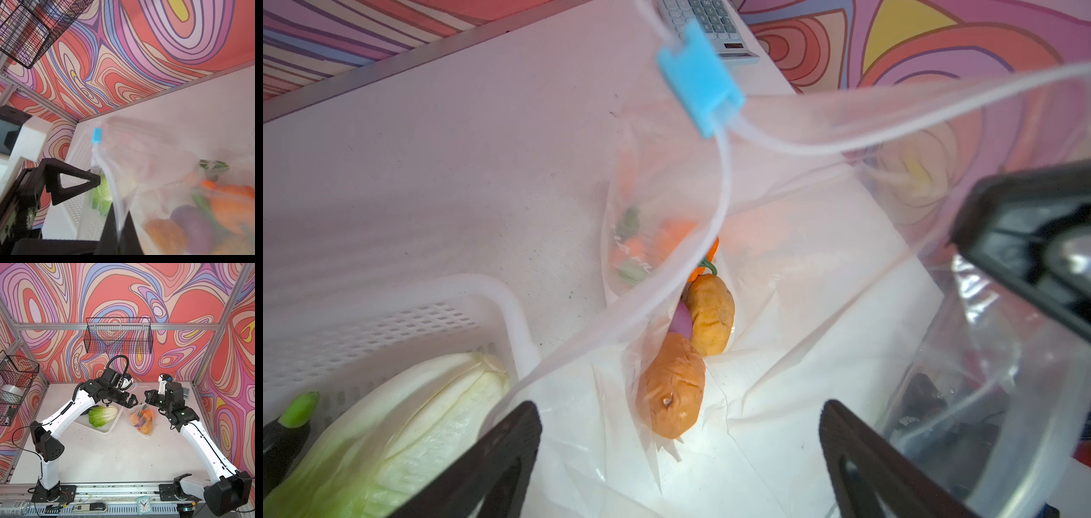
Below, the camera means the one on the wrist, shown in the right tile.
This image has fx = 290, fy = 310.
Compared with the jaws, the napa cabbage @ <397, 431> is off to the left.
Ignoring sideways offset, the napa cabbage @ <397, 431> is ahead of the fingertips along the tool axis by 0.063 m.
